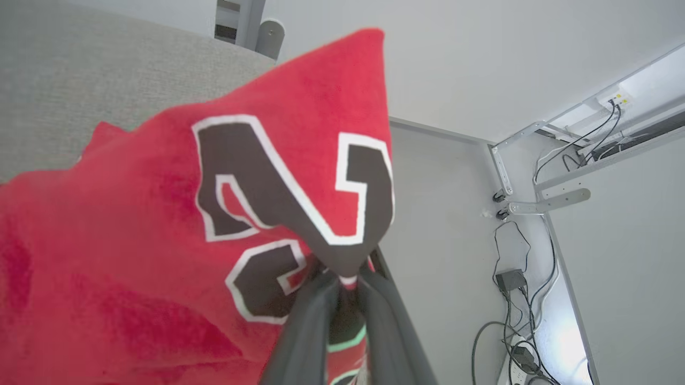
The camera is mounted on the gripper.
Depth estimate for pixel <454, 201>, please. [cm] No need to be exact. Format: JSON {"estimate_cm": 74}
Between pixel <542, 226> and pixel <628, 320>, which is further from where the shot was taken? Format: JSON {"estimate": "pixel <542, 226>"}
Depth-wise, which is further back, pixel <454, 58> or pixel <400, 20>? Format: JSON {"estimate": "pixel <454, 58>"}
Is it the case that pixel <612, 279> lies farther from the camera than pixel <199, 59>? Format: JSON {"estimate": true}
